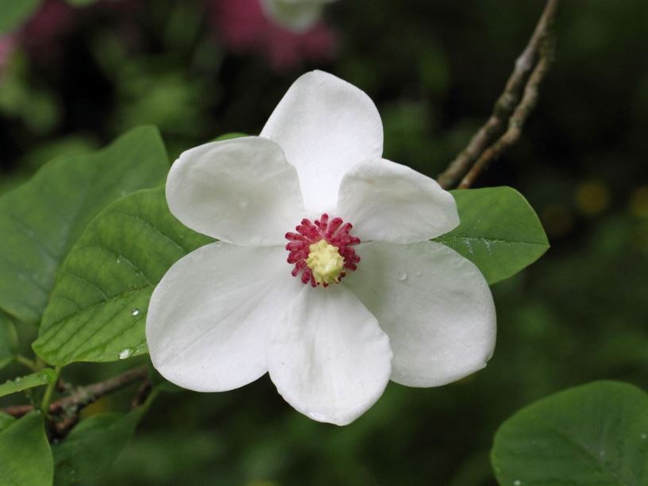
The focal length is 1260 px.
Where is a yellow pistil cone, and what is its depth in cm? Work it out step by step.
Pixel: (325, 262)
Edges: (318, 241), (332, 283)
Size in pixels = √((332 − 318)² + (283 − 241)²) = 44 px
Real size ≈ 1.1 cm
Depth = focal length × real size ÷ size in pixels = 1260 × 1.1 ÷ 44 = 31.5 cm
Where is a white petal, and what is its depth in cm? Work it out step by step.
Pixel: (217, 315)
Edges: (165, 377), (276, 247)
Size in pixels = √((276 − 165)² + (377 − 247)²) = 171 px
Real size ≈ 4.3 cm
Depth = focal length × real size ÷ size in pixels = 1260 × 4.3 ÷ 171 = 31.7 cm
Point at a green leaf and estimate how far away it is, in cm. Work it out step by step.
Pixel: (113, 280)
Edges: (57, 364), (163, 188)
Size in pixels = √((163 − 57)² + (364 − 188)²) = 205 px
Real size ≈ 5.3 cm
Depth = focal length × real size ÷ size in pixels = 1260 × 5.3 ÷ 205 = 32.6 cm
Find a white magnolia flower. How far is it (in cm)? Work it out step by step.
Pixel: (327, 269)
Edges: (172, 169), (477, 369)
Size in pixels = √((477 − 172)² + (369 − 169)²) = 365 px
Real size ≈ 9.1 cm
Depth = focal length × real size ÷ size in pixels = 1260 × 9.1 ÷ 365 = 31.4 cm
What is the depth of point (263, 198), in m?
0.31
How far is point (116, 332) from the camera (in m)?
0.32
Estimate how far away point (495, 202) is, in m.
0.32
